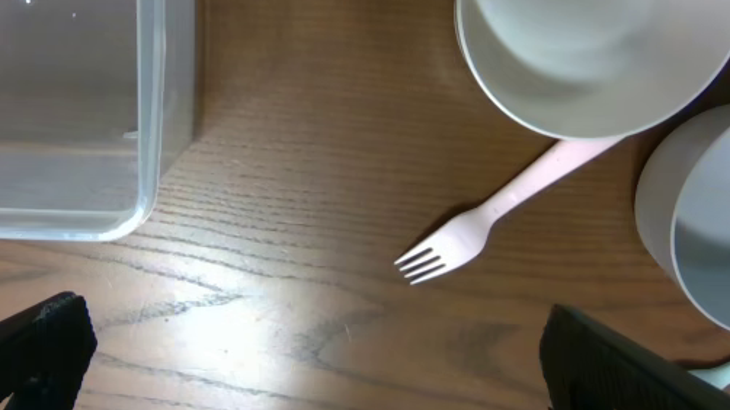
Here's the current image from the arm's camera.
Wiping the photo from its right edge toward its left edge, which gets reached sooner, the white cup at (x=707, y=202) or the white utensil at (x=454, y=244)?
the white cup
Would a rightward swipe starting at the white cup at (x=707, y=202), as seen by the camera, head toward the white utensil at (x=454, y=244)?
no
